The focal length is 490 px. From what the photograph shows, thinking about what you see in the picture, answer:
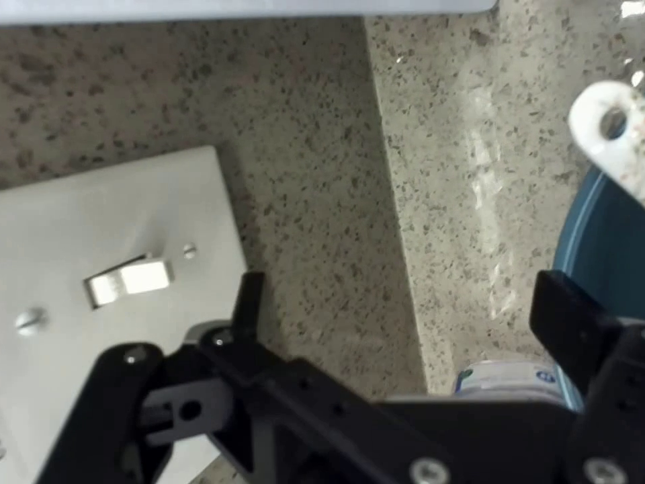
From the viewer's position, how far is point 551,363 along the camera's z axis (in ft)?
1.004

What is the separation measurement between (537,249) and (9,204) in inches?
10.44

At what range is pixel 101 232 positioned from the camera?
0.498 ft

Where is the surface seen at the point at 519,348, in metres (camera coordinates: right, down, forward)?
(0.125, 0.068, 0.317)

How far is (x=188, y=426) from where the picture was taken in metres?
0.114

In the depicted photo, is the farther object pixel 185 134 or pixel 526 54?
pixel 526 54

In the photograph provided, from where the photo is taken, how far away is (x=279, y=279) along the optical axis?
229 millimetres

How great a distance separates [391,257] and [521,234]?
0.080 meters

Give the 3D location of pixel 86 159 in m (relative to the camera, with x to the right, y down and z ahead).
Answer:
(-0.074, -0.026, 0.152)

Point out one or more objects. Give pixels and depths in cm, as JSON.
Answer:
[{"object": "blue bowl", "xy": [574, 232], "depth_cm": 17.4}, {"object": "white switch plate", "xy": [33, 234], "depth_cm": 13.5}]

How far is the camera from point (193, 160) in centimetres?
18.4

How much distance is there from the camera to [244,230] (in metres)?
0.211

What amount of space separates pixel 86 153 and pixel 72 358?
0.205 feet

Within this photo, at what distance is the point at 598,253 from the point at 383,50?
0.592ft

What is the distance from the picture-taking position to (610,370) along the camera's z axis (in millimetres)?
98

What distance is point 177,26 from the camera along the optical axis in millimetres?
184

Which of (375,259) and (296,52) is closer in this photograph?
(296,52)

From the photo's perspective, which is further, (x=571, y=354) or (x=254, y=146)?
(x=254, y=146)
